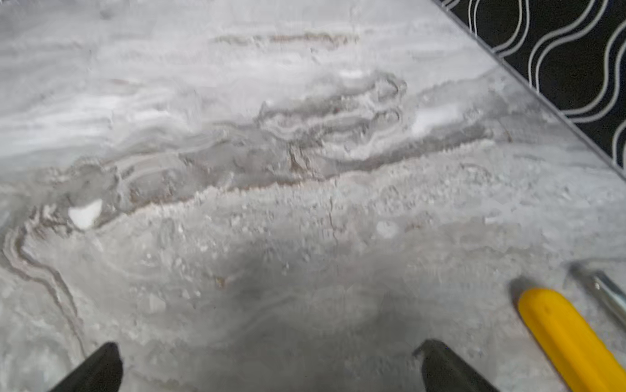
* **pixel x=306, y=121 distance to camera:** 21.5 centimeters
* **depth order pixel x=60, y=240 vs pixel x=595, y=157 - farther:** pixel x=595, y=157
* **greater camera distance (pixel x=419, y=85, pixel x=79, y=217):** pixel x=419, y=85
